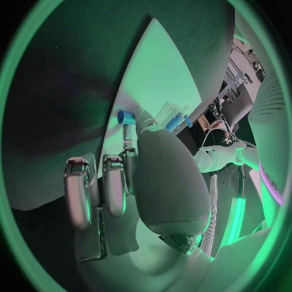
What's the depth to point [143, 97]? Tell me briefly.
The range from the camera to point [143, 97] is 4.2 in.
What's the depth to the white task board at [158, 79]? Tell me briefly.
The range from the camera to the white task board at [158, 79] is 3.7 in.
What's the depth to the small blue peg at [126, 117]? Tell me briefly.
The range from the camera to the small blue peg at [126, 117] is 4.2 in.
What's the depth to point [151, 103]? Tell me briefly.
The range from the camera to point [151, 103] is 5.0 in.
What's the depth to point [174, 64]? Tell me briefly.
The range from the camera to point [174, 64] is 3.3 in.
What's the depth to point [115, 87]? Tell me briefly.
The range from the camera to point [115, 87] is 3.0 in.
